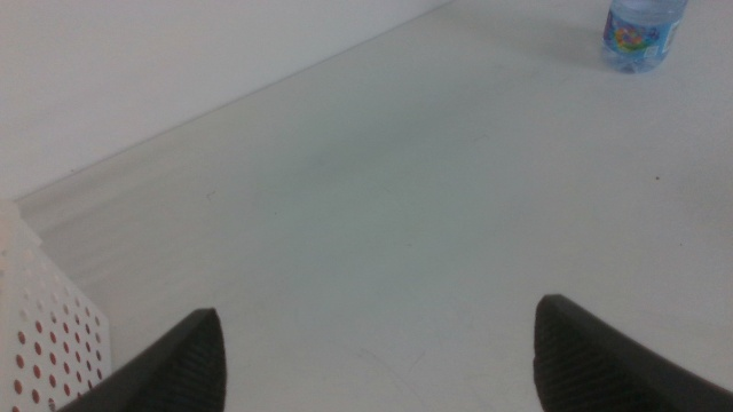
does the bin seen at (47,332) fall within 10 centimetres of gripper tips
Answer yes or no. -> no
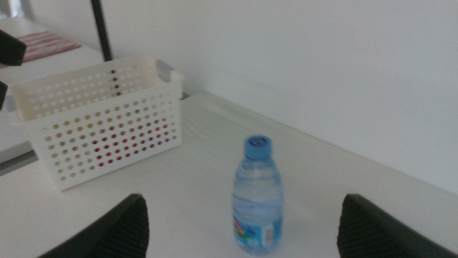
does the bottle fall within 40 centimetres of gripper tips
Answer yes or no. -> yes
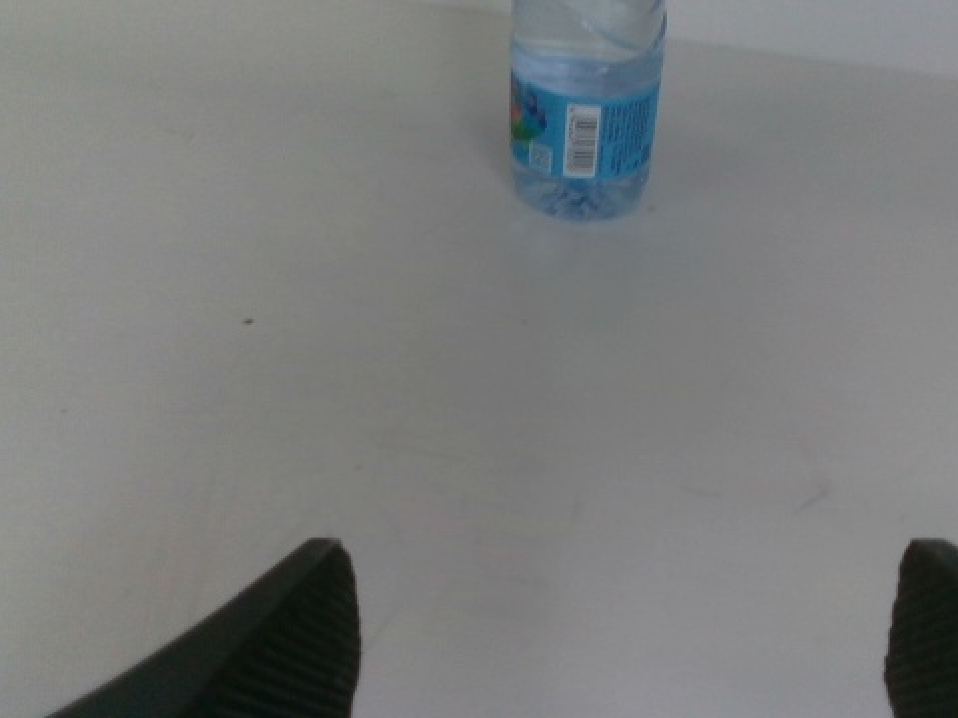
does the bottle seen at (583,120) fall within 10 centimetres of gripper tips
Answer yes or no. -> no
